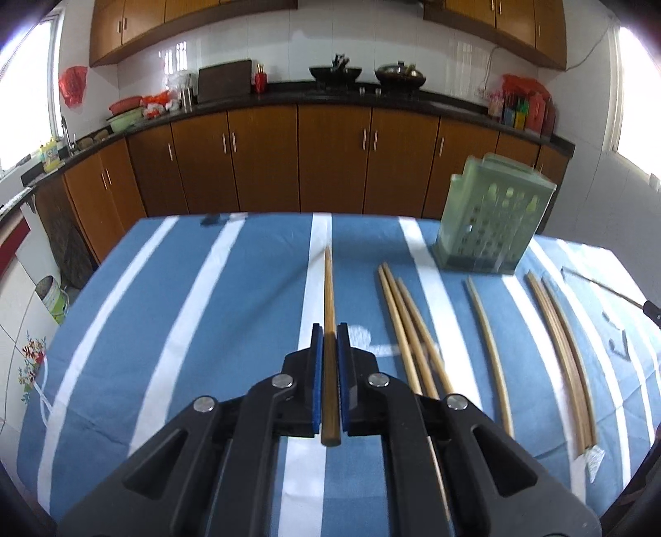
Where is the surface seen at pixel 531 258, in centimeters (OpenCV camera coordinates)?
(34.0, -1.9, 32.9)

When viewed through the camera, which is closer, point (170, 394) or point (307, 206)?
point (170, 394)

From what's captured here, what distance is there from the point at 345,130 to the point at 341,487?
4.450 feet

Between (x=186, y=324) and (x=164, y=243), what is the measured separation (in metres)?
0.17

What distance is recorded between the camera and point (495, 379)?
0.18 metres

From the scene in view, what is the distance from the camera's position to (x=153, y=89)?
4.182ft

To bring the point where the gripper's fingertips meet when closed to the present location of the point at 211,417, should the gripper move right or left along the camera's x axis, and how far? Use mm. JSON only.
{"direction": "left", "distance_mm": 31}

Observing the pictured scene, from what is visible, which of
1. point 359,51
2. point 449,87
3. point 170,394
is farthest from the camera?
point 449,87

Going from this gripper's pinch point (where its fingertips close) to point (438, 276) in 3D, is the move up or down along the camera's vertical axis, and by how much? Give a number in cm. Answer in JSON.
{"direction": "up", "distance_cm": 2.7}

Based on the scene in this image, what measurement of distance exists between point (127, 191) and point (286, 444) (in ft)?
5.81

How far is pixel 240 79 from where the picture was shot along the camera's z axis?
131.3 cm

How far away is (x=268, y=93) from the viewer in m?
1.30

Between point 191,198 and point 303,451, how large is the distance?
1637mm

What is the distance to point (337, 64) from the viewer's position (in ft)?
3.36

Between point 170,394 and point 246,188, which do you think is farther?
point 246,188

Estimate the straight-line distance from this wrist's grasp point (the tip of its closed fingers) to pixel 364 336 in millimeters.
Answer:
103

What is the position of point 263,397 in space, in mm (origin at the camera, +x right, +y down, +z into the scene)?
(-19, 36, 64)

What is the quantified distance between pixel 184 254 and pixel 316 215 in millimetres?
201

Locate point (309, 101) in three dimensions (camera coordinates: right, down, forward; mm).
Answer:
(-101, -836, 1059)

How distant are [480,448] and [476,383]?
17.4 centimetres

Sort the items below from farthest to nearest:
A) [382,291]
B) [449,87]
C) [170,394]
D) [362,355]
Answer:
[449,87] > [382,291] > [170,394] > [362,355]

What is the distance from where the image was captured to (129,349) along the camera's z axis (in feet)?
0.62

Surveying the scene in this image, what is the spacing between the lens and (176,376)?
0.586ft

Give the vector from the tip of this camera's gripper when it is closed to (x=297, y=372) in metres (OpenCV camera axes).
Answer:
(-0.011, 0.000, -0.049)

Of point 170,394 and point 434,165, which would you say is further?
point 434,165

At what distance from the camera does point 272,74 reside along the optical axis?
53.11 inches

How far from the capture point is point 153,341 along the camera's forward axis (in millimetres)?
201
